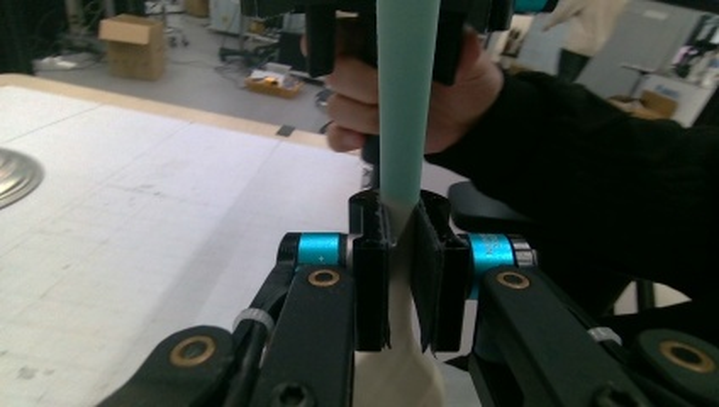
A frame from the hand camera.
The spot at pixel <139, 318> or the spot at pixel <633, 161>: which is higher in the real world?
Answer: spot at pixel <633, 161>
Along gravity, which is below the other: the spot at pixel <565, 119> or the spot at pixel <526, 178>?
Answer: spot at pixel <526, 178>
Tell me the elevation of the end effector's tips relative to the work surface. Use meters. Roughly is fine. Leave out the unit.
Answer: 0.14
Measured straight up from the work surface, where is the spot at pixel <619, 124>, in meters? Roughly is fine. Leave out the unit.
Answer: 0.16
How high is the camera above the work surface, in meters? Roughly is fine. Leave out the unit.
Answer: 0.20
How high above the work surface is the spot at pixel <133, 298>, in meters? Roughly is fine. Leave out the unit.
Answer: 0.00
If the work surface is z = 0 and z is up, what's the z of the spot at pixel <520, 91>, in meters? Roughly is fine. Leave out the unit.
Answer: 0.17
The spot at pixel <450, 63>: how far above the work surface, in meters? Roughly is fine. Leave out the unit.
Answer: 0.18
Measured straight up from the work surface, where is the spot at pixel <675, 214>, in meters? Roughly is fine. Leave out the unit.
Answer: 0.11
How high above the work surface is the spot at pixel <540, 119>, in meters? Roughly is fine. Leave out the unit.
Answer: 0.15
